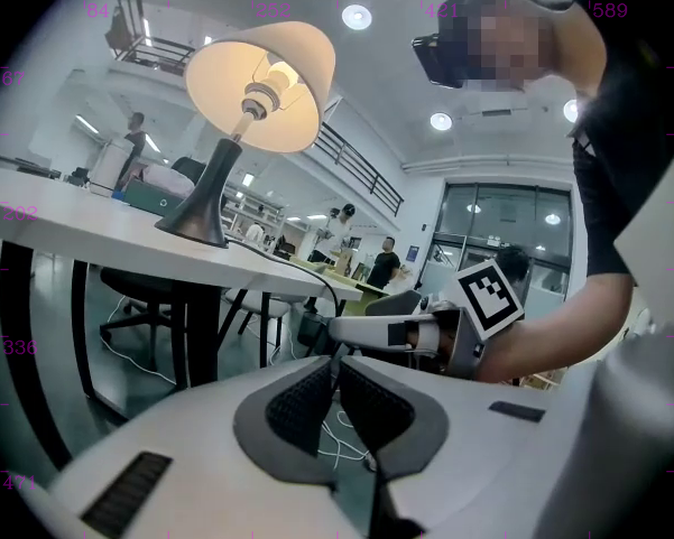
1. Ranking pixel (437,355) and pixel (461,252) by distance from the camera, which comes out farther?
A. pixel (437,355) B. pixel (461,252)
B
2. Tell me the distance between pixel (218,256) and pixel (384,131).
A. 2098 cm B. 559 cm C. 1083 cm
B
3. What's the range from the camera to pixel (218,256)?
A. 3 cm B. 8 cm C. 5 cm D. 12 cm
D
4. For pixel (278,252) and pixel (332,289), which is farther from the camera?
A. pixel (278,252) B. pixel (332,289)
A
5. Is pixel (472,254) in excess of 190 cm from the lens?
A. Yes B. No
A
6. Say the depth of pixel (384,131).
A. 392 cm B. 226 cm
A
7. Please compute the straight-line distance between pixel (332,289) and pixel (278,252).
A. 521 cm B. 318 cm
B
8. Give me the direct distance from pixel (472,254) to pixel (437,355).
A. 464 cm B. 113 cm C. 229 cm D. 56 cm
A
